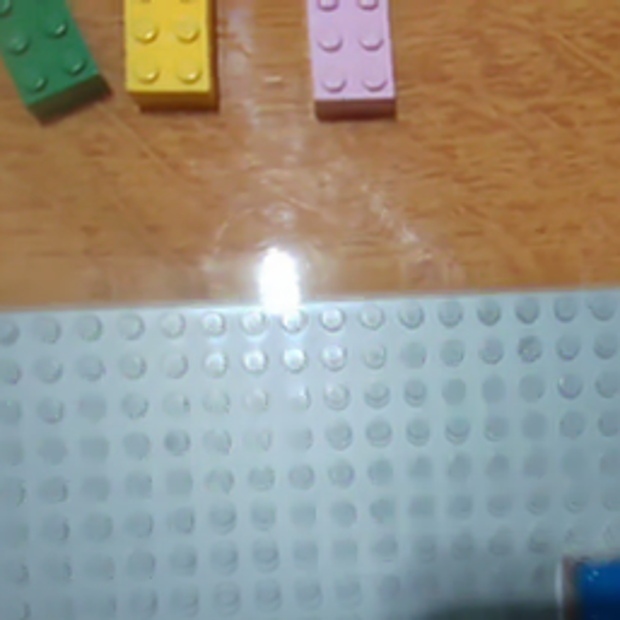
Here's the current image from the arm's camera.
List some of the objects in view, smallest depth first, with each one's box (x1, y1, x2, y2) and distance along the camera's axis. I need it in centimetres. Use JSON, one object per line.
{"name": "yellow lego brick", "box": [125, 0, 217, 109], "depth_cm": 21.3}
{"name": "pink lego brick", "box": [306, 0, 396, 118], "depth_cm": 21.5}

